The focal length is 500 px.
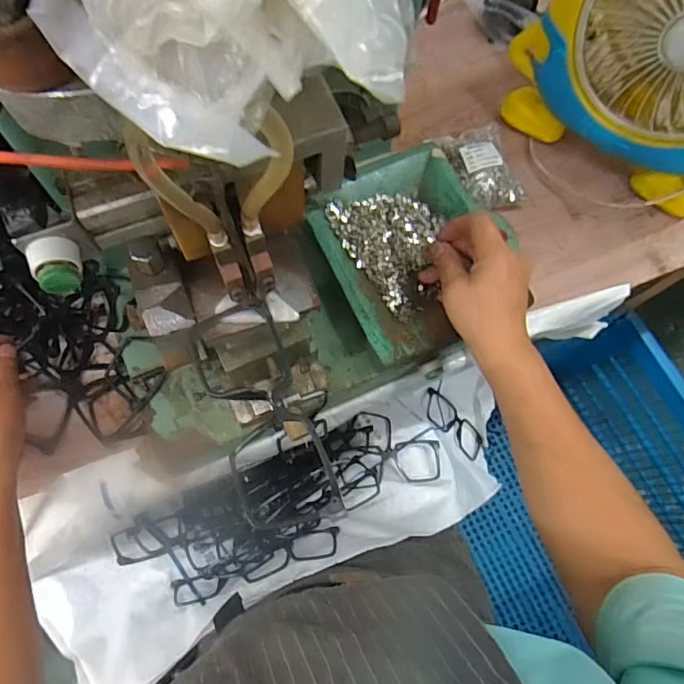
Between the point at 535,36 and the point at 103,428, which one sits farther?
the point at 535,36

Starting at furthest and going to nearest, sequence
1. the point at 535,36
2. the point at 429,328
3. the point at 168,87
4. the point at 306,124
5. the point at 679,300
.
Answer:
the point at 679,300 → the point at 535,36 → the point at 429,328 → the point at 306,124 → the point at 168,87

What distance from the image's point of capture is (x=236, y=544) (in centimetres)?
56.5

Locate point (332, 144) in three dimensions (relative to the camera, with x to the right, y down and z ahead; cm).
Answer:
(-0.5, -9.0, 23.6)

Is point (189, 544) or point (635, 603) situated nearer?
point (635, 603)

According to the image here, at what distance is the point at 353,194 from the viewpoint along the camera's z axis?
19.05 inches

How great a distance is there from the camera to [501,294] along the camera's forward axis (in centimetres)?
38.8

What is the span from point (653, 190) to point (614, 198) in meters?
0.04

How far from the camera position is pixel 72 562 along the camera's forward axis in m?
0.55

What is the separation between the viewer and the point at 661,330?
140.0 cm

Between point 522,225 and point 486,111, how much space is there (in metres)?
0.15

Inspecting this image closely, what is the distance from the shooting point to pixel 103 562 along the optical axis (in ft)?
1.81

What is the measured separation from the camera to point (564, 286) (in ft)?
1.77

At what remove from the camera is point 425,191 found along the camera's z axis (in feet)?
1.62

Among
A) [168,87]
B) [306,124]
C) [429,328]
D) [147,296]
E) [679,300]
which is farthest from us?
[679,300]

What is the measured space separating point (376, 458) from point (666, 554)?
0.34 meters

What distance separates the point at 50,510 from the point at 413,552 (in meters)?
0.38

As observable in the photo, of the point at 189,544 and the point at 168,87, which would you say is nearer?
the point at 168,87

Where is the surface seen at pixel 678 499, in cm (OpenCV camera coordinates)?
(63.8, 30.2, 98.7)

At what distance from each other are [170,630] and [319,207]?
459mm

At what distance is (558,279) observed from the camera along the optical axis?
0.54m

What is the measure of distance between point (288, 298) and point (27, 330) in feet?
1.03

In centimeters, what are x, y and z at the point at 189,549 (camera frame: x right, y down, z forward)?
(-17.9, 24.4, 56.1)
